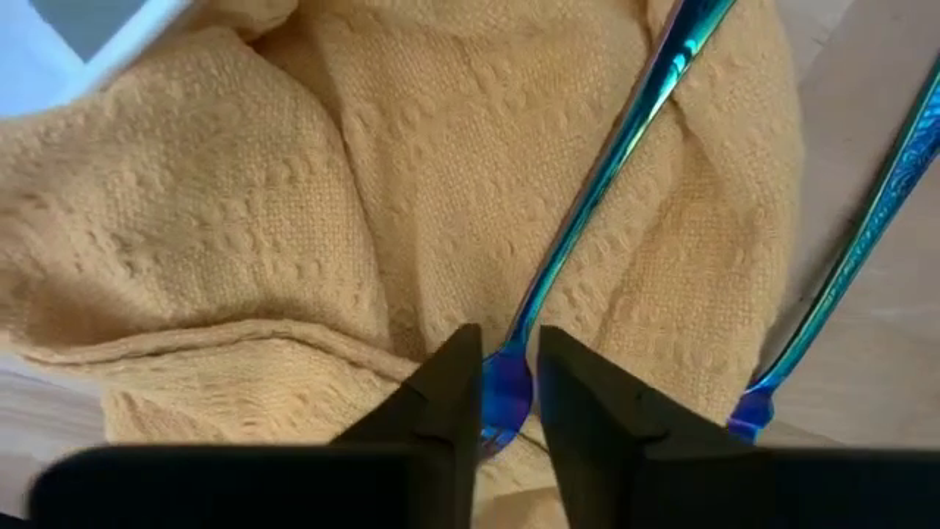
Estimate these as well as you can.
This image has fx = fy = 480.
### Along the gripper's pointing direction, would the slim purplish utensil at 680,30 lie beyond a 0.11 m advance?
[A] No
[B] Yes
[A] No

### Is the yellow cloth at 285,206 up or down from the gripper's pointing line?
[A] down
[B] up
[B] up

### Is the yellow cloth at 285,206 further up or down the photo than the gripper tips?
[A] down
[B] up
[B] up

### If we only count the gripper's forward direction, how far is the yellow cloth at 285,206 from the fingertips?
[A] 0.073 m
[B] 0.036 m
[B] 0.036 m

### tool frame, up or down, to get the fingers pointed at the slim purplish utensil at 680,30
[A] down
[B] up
[B] up

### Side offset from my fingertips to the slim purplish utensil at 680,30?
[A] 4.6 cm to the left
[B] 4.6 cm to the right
[B] 4.6 cm to the right

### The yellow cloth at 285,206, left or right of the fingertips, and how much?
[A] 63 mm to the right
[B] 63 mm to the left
[B] 63 mm to the left

